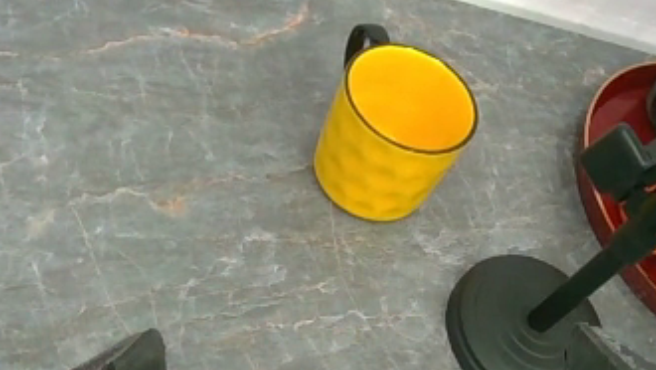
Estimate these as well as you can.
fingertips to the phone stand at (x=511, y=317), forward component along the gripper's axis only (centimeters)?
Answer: about 20.9 cm
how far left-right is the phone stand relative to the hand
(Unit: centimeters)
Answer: right: 9.1 cm
